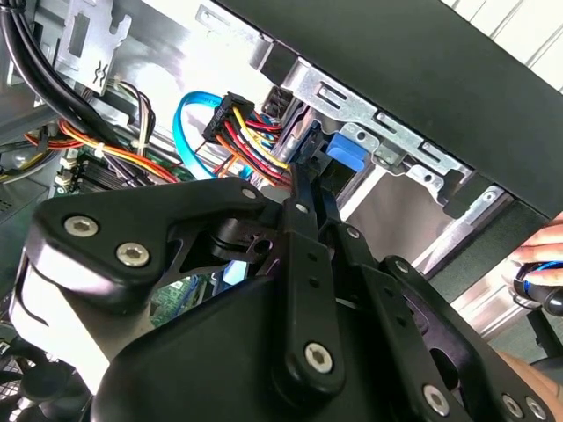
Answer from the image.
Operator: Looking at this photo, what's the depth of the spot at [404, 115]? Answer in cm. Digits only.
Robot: 12.3
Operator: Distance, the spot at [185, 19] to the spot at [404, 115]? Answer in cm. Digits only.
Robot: 8.1
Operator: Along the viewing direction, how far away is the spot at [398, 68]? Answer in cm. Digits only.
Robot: 11.5
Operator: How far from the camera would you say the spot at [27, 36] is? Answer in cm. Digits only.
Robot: 15.7
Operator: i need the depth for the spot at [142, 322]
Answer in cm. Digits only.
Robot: 7.1
